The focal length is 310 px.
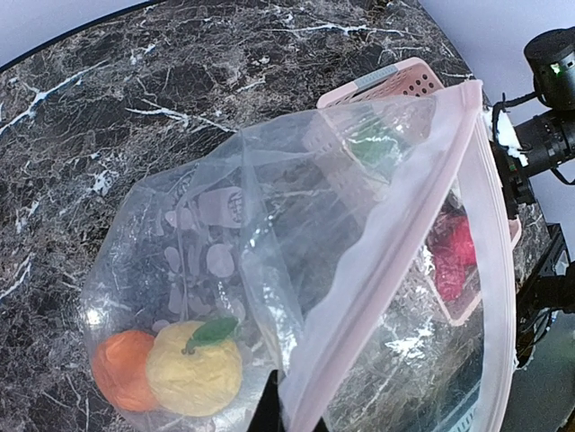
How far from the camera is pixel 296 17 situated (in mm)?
419

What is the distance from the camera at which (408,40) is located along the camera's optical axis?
484 mm

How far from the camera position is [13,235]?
261 mm

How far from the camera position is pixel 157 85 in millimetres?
340

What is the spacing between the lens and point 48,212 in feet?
0.916

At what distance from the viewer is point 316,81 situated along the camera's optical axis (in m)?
0.402

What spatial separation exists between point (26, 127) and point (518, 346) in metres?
0.862

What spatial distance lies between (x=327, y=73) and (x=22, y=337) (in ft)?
1.713

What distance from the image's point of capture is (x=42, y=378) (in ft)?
0.791

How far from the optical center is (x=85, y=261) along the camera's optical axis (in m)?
0.283

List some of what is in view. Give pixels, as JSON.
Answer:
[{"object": "zip-top bag", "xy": [296, 243]}]

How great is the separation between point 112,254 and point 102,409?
0.582ft

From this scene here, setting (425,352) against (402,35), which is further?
(402,35)

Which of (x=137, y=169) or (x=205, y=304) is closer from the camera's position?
(x=205, y=304)

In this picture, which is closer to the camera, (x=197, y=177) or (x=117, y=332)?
(x=117, y=332)

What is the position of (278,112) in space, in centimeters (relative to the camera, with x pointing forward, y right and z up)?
(37.5, -0.1, 13.2)

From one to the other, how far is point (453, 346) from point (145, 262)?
1.425 ft

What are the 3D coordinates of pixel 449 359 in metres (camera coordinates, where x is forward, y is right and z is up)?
(0.381, 0.255, -0.213)
